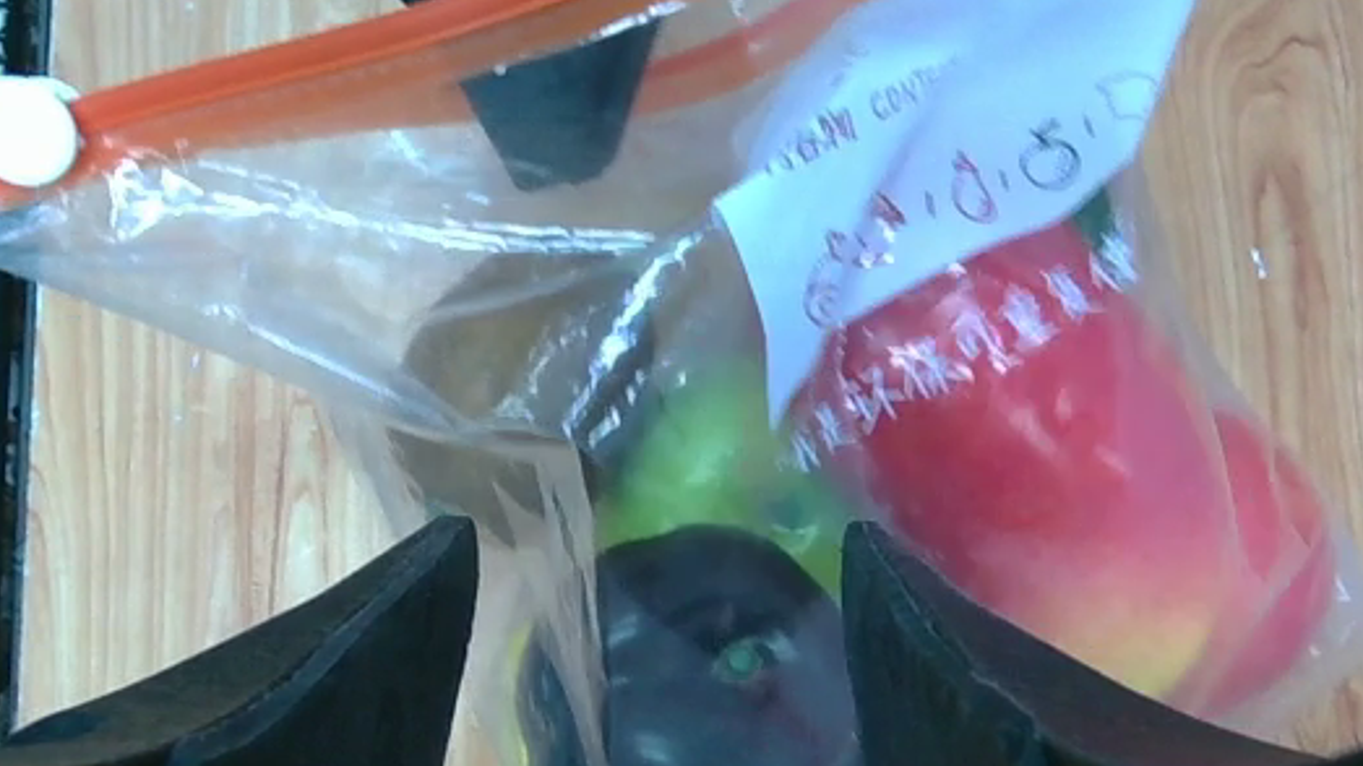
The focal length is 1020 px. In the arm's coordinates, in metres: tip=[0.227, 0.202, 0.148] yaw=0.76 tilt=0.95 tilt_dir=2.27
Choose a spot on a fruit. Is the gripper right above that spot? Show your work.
Fruit: pixel (720, 694)
Going straight down, the gripper lands at: (651, 542)
Gap right in the image: about 0.011 m
Gap up in the image: about -0.024 m
Image right, in the arm's axes = (cos(yaw), sin(yaw)) = (cos(0.76), sin(0.76)) = (0.725, 0.689)
Image up, in the arm's axes = (-sin(yaw), cos(yaw)) = (-0.689, 0.725)
Move = gap right * image right + gap up * image up = 0.011 * (0.725, 0.689) + (-0.024) * (-0.689, 0.725) = (0.025, -0.010) m
Target = tip + move = (0.227, 0.202) + (0.025, -0.010) = (0.252, 0.192) m
Distance to move = sqrt(0.025^2 + (-0.010)^2) = 0.027 m
Lined up (within 0.02 m)? 0.027 >= 0.02, so no
